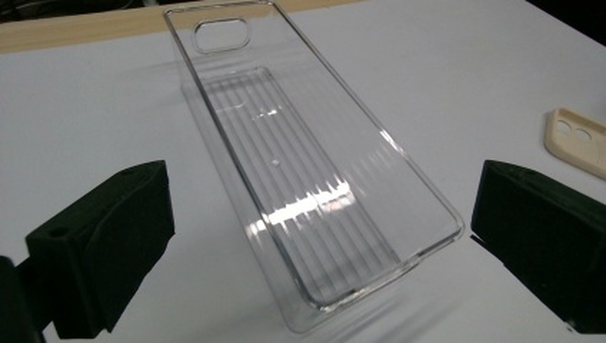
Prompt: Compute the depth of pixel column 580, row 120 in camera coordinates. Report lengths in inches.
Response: 14.1 in.

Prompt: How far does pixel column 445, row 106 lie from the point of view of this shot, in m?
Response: 0.346 m.

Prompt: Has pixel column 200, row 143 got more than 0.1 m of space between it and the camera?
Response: Yes.

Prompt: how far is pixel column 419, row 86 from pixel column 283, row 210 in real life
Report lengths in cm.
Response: 23.4 cm.

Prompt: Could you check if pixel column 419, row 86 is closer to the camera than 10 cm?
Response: No.

